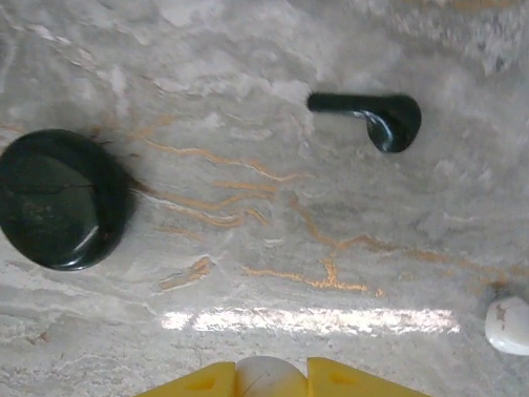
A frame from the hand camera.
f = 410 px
Does the black round disc at x=60, y=191 surpass 7 cm in width? Yes or no? Answer: No
How far into the scene is the black round disc at x=60, y=191, counting from the camera? I need it in centimeters. Number only. Answer: 13.2
